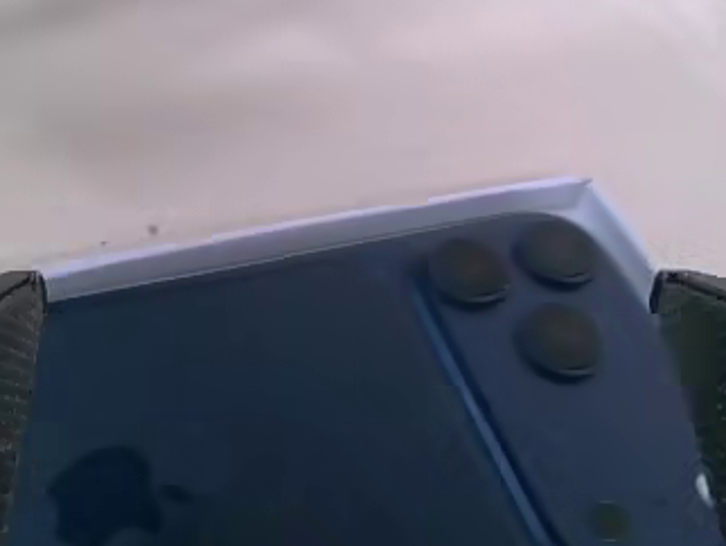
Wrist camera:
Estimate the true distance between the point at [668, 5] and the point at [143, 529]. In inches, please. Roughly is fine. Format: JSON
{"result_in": 10}

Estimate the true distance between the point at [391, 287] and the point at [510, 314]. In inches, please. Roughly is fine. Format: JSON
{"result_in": 1}

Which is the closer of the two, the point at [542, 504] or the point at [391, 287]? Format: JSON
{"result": "point at [542, 504]"}

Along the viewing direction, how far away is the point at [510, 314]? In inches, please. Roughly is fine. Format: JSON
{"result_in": 7}

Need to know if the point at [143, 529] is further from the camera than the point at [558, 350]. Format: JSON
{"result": false}

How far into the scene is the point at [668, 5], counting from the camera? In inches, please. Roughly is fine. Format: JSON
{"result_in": 12}

